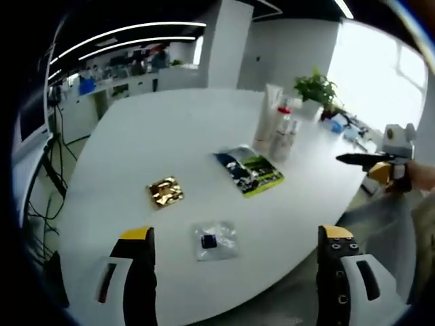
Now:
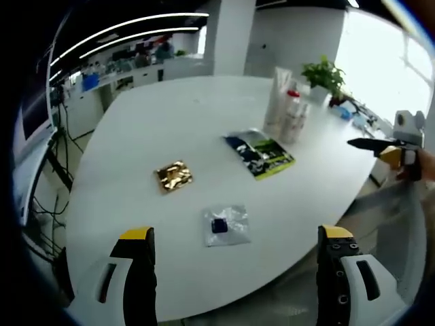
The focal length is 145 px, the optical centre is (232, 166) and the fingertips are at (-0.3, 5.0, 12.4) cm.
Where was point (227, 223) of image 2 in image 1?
[217, 239]
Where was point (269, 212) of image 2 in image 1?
[258, 228]
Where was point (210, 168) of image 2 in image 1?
[200, 185]
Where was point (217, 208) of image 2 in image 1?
[207, 224]
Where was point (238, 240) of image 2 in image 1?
[227, 255]
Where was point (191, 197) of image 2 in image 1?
[182, 213]
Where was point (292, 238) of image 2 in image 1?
[281, 253]
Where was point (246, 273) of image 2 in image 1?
[236, 286]
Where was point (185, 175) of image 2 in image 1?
[176, 191]
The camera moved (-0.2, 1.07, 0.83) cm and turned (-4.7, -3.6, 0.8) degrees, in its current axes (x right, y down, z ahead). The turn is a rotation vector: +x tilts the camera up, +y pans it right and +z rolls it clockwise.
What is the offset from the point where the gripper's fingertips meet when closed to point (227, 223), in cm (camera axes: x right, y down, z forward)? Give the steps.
In image 1: (217, 239)
Lens distortion: small
Corrected for the turn = (217, 239) rotated by (4.7, 3.6, -0.8) degrees = (227, 225)
Parallax in y = 225 - 223 = 2 px, too small to triangulate
Depth by eye ~ 20.3 cm
Right of the camera ~ -0.7 cm
Down from the camera ~ 8.4 cm
From the fingertips = (right, down, depth) - fingertips = (-0.7, 8.4, 20.3) - (-0.3, 5.0, 12.4) = (-0.4, 3.4, 7.9) cm
Would closing now pinch that exact spot? no
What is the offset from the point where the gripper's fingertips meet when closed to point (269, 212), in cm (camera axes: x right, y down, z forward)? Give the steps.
In image 1: (258, 228)
Lens distortion: small
Corrected for the turn = (258, 228) rotated by (4.7, 3.6, -0.8) degrees = (267, 215)
Parallax in y = 215 - 212 = 3 px, too small to triangulate
Depth by eye ~ 22.1 cm
Right of the camera ~ 6.0 cm
Down from the camera ~ 7.4 cm
From the fingertips = (right, down, depth) - fingertips = (6.0, 7.4, 22.1) - (-0.3, 5.0, 12.4) = (6.3, 2.4, 9.7) cm
Would closing now pinch that exact spot? no
